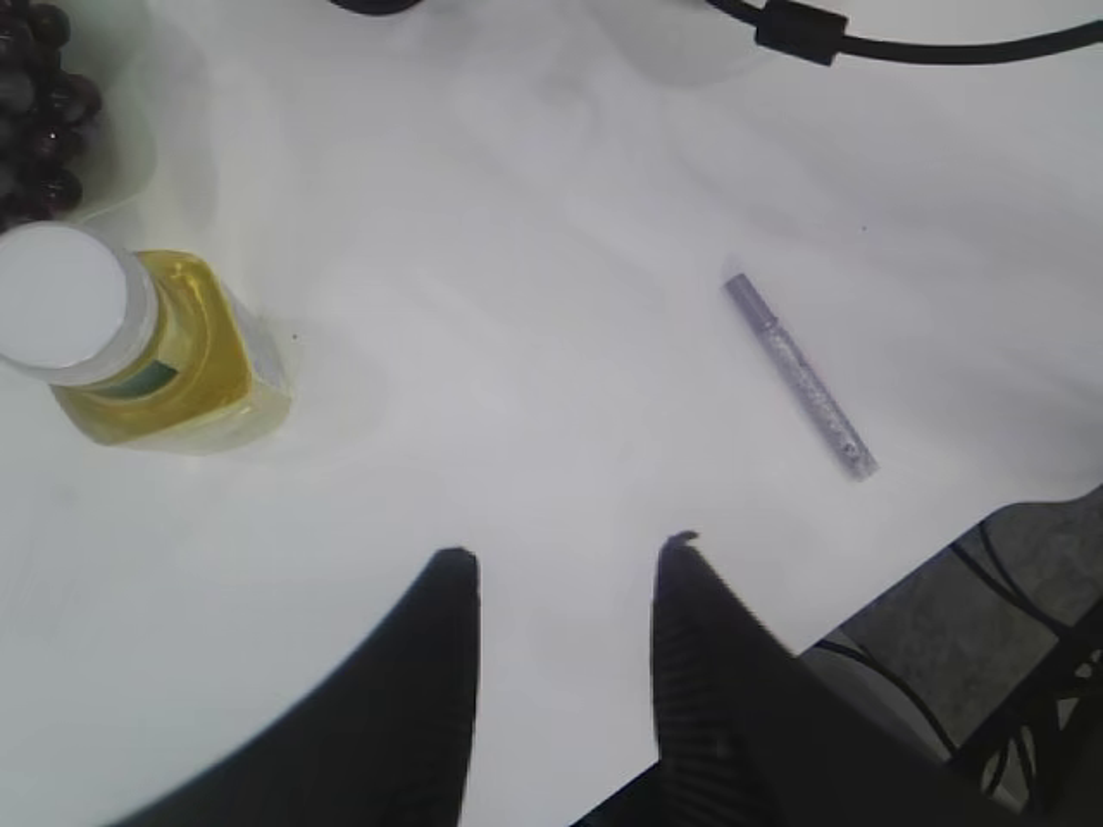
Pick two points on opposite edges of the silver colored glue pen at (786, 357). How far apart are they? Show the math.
Physical size ≈ 13.0 cm
Edge pixels: (733, 277), (867, 478)
Size in pixels = √((867 - 733)² + (478 - 277)²) = 242 px
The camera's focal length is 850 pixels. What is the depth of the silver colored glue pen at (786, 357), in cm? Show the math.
Depth = focal length · physical size / size in pixels = 850 · 13.0 / 242 = 45.7 cm
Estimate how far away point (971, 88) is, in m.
0.50
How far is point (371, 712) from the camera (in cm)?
7.8
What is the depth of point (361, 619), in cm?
41.3
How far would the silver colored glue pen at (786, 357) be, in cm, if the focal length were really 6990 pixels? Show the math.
Depth = focal length · physical size / size in pixels = 6990 · 13.0 / 242 = 375.5 cm
